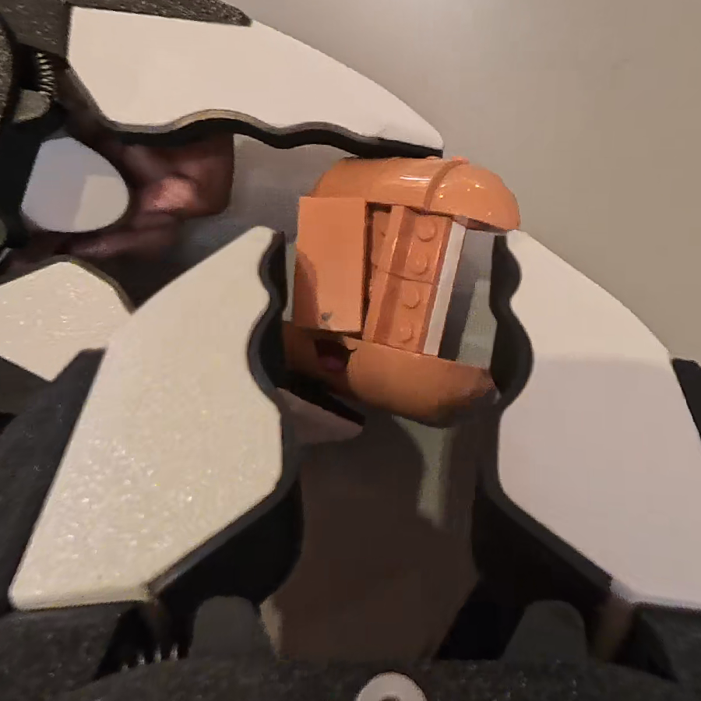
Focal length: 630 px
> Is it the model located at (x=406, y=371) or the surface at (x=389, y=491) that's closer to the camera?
Pretty sure it's the model located at (x=406, y=371).
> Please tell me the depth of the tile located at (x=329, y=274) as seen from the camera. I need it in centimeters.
Somewhere near 14.8 centimeters.
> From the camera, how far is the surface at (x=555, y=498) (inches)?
I'd say 2.9 inches.
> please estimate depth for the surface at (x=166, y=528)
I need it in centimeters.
Roughly 7.2 centimeters from the viewpoint.
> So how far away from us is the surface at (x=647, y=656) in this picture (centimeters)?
I'd estimate 6.3 centimeters.
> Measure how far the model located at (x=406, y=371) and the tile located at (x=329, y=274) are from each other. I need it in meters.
Roughly 0.029 meters in a straight line.
